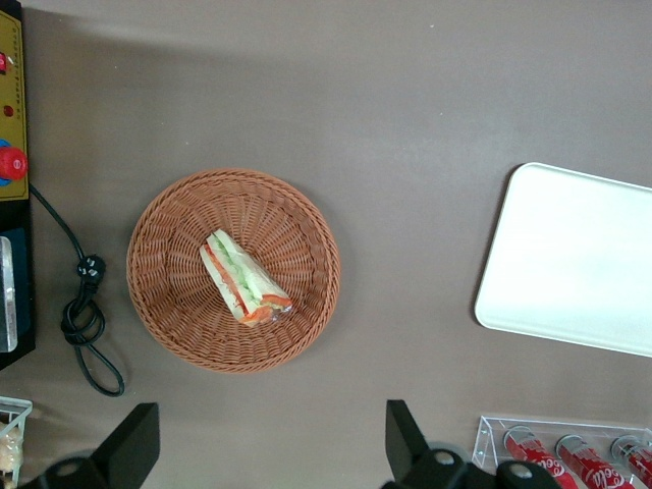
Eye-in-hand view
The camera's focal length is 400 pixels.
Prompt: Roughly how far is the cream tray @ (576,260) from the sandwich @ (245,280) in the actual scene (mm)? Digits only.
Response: 514

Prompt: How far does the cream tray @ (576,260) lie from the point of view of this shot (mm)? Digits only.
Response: 624

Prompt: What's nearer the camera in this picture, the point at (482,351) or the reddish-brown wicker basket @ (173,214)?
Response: reddish-brown wicker basket @ (173,214)

